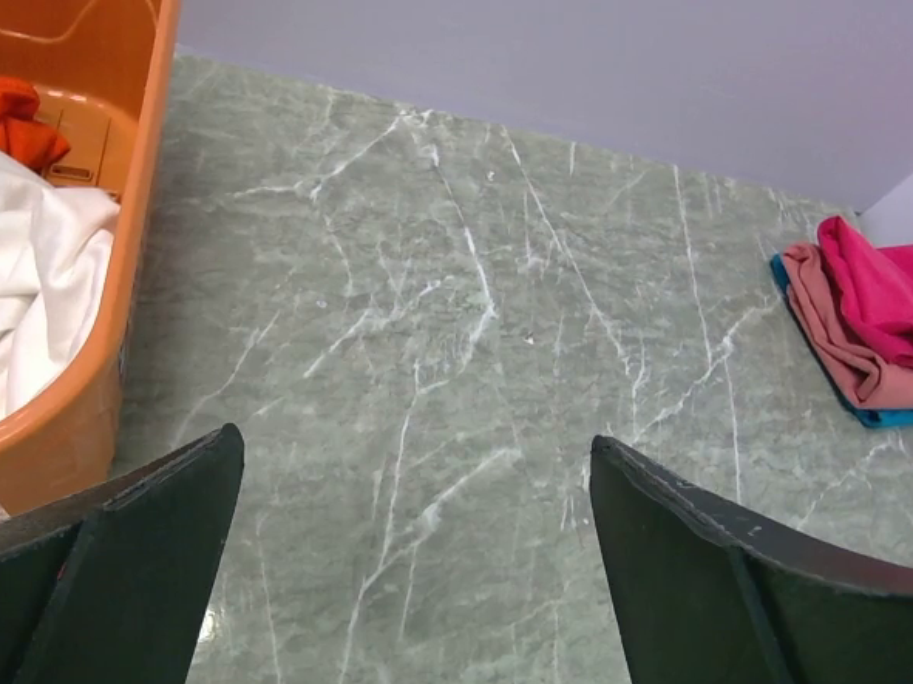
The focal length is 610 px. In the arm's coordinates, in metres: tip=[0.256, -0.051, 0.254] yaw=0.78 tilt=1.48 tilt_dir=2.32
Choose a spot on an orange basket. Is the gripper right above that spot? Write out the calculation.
Orange basket: at (95, 57)
Going straight down, the gripper lands at: (282, 631)
Error right in the picture ≈ -0.200 m
Error up in the picture ≈ 0.355 m
Picture right, in the arm's axes = (cos(yaw), sin(yaw)) = (cos(0.78), sin(0.78)) = (0.711, 0.703)
Picture up, in the arm's axes = (-sin(yaw), cos(yaw)) = (-0.703, 0.711)
Move = error right × picture right + error up × picture up = -0.200 × (0.711, 0.703) + 0.355 × (-0.703, 0.711) = (-0.392, 0.112) m
Goal = tip + move = (0.256, -0.051) + (-0.392, 0.112) = (-0.136, 0.061) m
Length of the move = √((-0.392)² + 0.112²) = 0.408 m
Lined up (within 0.02 m)? 0.408 ≥ 0.02, so no
